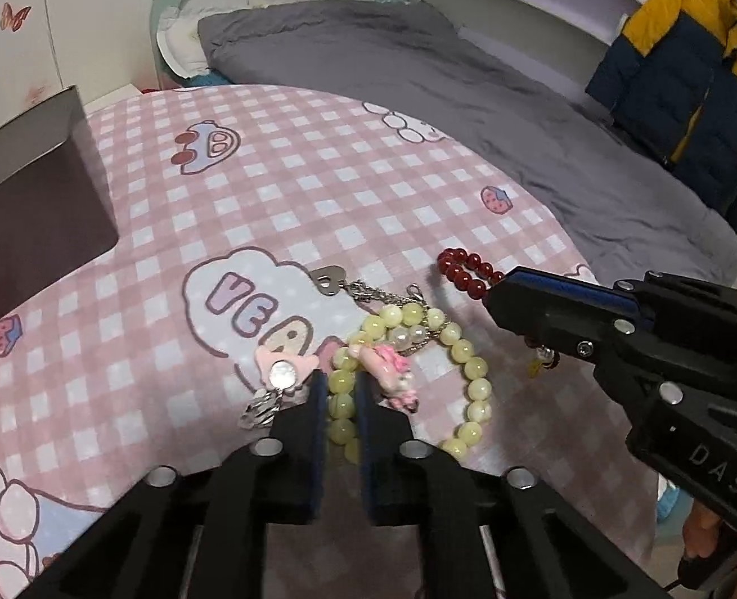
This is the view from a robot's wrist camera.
For this image, is point (398,292) less than 10 cm away from the camera?
Options: No | Yes
No

Estimate the camera's range to point (245,430).
Options: 36 cm | 11 cm | 66 cm | 20 cm
11 cm

Tell me how far into the scene point (256,457) sits, measured from the camera.
Options: 3 cm | 7 cm
7 cm

Report the depth value at point (354,328).
Options: 30 cm | 63 cm | 7 cm | 14 cm
14 cm

